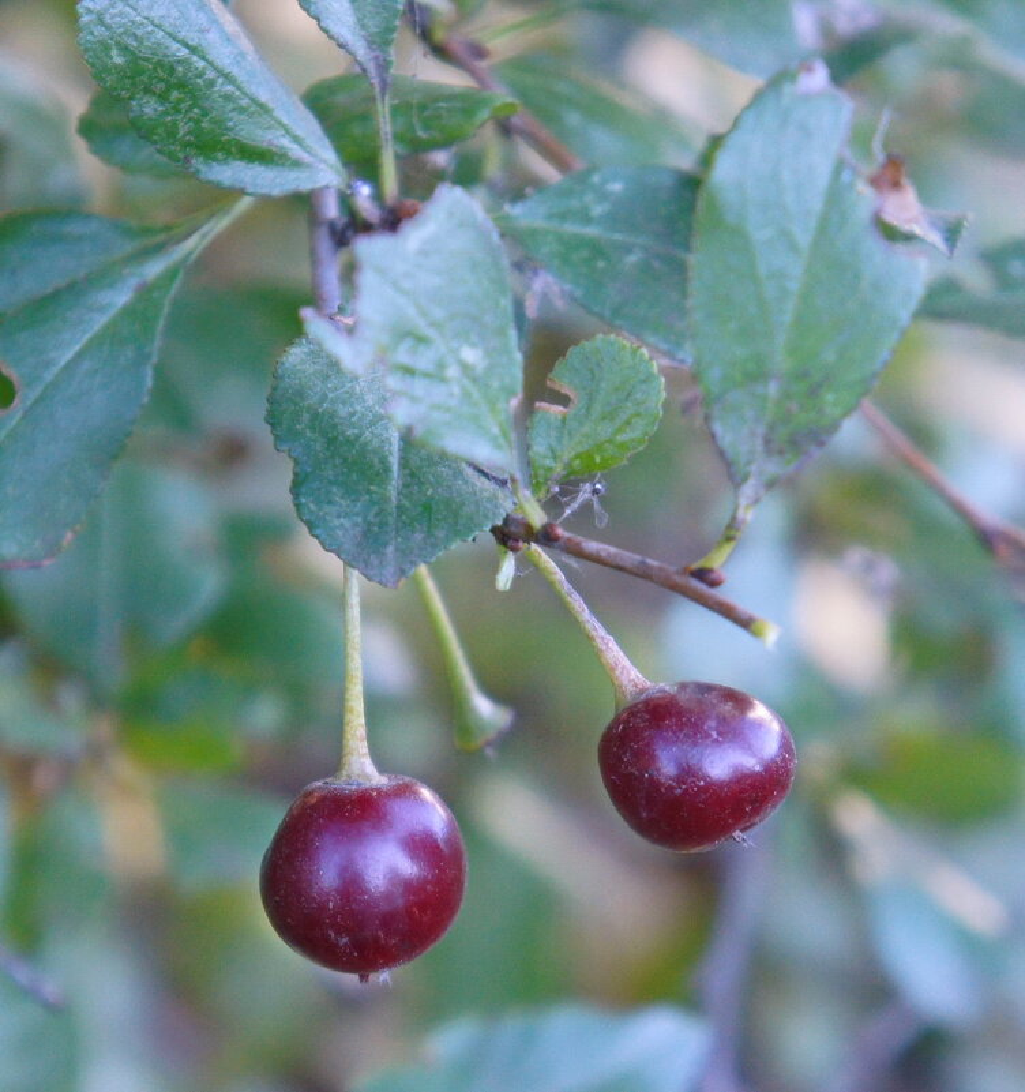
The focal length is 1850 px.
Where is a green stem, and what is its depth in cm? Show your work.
Location: (355, 695)
Edge pixels: (346, 565), (357, 780)
Apparent size = √((357 - 346)² + (780 - 565)²) = 215 px
Actual size ≈ 1.5 cm
Distance from the camera = focal length · actual size / apparent size = 1850 · 1.5 / 215 = 12.9 cm
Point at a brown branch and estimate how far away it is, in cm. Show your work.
Location: (633, 567)
Edge pixels: (505, 521), (777, 630)
Apparent size = √((777 - 505)² + (630 - 521)²) = 293 px
Actual size ≈ 2.0 cm
Distance from the camera = focal length · actual size / apparent size = 1850 · 2.0 / 293 = 12.6 cm
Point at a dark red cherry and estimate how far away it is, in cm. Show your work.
Location: (364, 874)
Edge pixels: (271, 920), (457, 828)
Apparent size = √((457 - 271)² + (920 - 828)²) = 208 px
Actual size ≈ 1.4 cm
Distance from the camera = focal length · actual size / apparent size = 1850 · 1.4 / 208 = 12.5 cm
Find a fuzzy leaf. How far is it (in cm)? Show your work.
Location: (789, 282)
Edge pixels: (748, 507), (806, 66)
Apparent size = √((806 - 748)² + (507 - 66)²) = 445 px
Actual size ≈ 3.1 cm
Distance from the camera = focal length · actual size / apparent size = 1850 · 3.1 / 445 = 12.9 cm
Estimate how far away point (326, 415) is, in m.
0.13
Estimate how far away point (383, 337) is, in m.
0.12
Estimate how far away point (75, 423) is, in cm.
14.4
